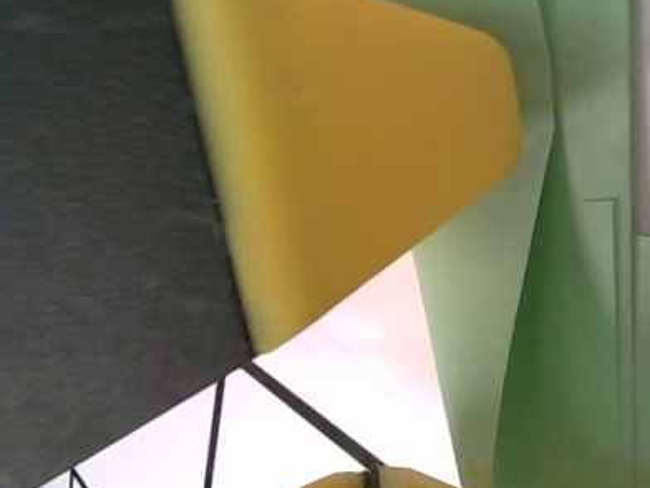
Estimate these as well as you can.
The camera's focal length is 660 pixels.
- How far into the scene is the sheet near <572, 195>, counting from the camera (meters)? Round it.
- roughly 0.09 meters
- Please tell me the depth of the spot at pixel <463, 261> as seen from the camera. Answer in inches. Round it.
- roughly 4 inches
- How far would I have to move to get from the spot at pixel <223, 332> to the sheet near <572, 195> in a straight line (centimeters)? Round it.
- roughly 6 centimeters
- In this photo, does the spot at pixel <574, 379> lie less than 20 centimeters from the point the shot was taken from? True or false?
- true
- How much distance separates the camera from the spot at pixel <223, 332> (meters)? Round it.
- roughly 0.06 meters
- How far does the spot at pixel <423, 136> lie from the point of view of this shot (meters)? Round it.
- roughly 0.06 meters
